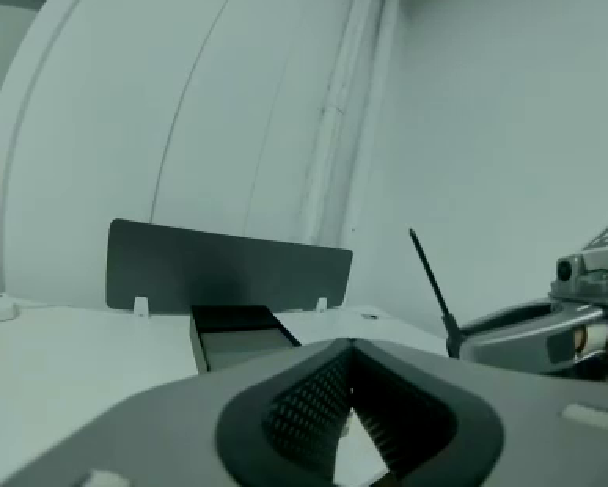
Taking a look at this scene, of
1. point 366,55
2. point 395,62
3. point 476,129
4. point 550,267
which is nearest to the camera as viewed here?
point 550,267

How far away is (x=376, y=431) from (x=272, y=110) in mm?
930

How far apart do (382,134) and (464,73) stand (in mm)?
528

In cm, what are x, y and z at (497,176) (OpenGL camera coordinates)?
(73.9, 25.2, -70.4)

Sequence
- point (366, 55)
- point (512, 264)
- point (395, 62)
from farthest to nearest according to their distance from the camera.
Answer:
point (395, 62) > point (366, 55) > point (512, 264)

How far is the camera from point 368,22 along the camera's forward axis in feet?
3.04

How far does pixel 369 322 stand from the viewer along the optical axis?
882 millimetres

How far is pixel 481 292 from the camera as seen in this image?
0.73 meters

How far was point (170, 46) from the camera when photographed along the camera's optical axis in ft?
1.92

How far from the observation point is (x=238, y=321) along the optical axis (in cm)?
56.4

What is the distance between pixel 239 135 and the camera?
2.528ft

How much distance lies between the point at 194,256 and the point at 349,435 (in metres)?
0.56

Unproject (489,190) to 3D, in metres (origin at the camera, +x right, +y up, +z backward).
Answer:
(0.715, 0.198, -0.732)

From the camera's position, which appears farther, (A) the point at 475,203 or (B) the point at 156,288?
(A) the point at 475,203

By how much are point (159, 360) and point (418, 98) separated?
1.48 metres

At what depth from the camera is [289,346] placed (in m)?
0.52

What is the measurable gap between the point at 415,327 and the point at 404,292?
179 mm

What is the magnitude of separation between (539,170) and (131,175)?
1351 millimetres

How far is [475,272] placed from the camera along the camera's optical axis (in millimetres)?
759

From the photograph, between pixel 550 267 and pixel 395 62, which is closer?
pixel 550 267

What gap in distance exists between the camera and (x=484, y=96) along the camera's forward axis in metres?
0.74

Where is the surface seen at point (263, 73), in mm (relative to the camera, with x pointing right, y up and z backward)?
(-172, 618, -754)

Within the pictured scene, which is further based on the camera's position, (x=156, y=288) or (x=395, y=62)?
(x=395, y=62)
